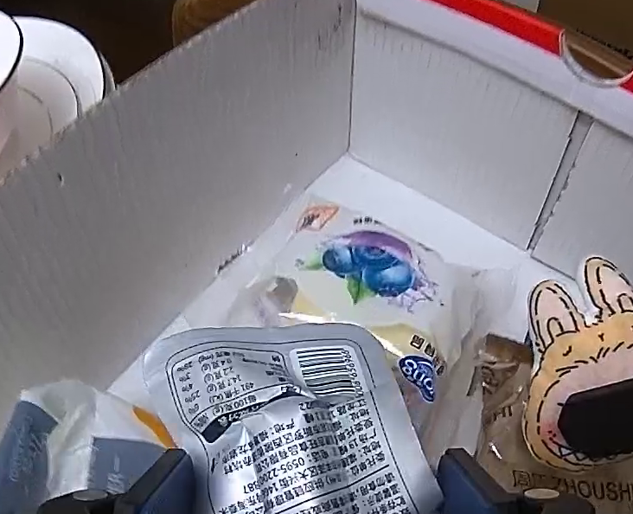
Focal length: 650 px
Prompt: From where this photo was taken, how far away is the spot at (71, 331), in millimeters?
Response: 202 millimeters

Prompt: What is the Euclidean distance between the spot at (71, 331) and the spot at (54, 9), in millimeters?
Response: 2022 millimeters

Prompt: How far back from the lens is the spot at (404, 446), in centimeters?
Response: 14.7 centimeters

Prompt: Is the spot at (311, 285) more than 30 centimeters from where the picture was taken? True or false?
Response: false

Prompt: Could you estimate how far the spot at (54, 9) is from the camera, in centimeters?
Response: 187.9 centimeters

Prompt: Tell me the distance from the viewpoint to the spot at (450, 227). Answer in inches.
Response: 11.4 inches

